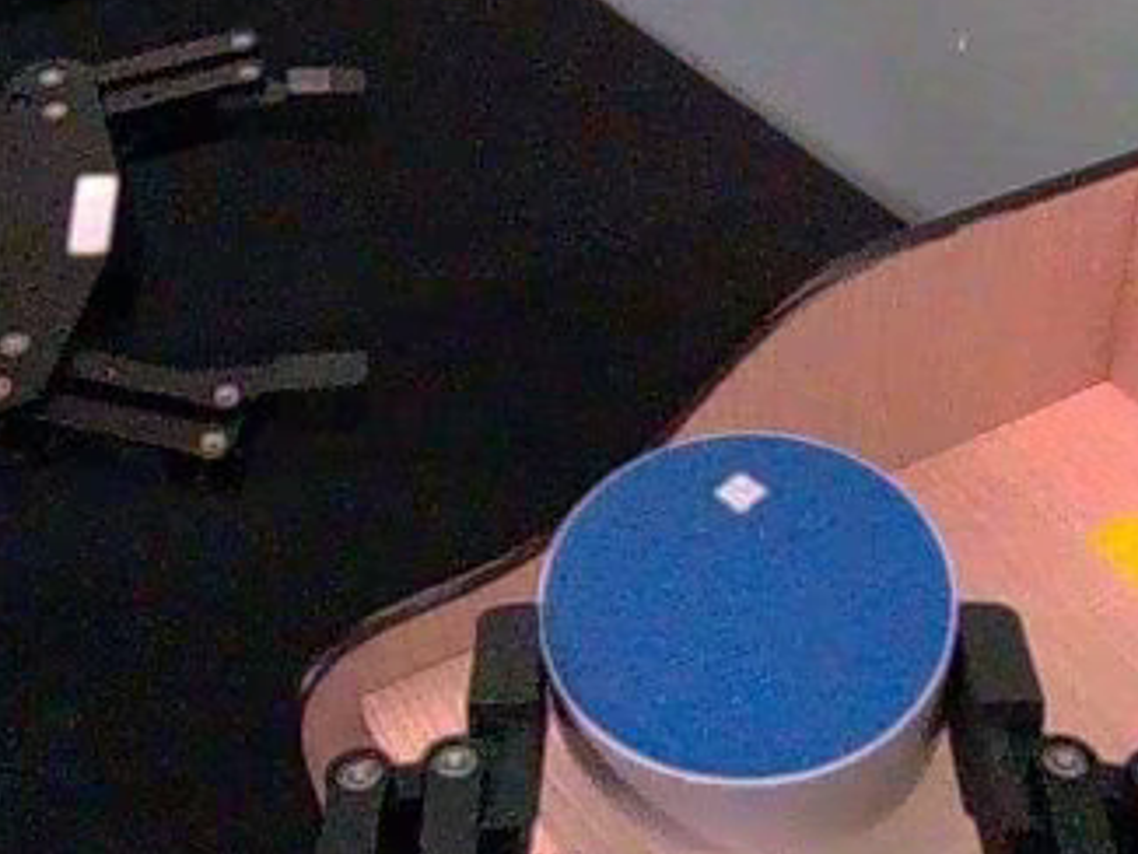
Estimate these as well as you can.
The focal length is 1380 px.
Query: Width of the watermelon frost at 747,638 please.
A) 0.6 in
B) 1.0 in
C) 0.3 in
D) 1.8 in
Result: D) 1.8 in
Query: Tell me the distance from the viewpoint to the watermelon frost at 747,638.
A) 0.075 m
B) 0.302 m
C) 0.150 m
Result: C) 0.150 m
